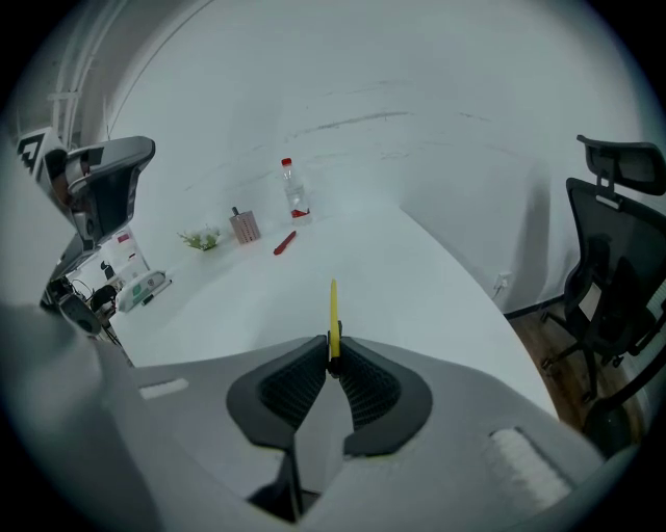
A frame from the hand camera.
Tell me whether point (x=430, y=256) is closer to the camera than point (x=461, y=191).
yes
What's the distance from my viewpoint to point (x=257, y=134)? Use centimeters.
44 centimeters
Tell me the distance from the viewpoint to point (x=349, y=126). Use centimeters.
39 centimeters
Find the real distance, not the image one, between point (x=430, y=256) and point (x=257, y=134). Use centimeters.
65 centimeters
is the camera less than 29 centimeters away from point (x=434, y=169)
no
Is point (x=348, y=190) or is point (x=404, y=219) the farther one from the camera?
point (x=348, y=190)
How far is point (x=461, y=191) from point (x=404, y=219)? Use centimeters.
29 centimeters
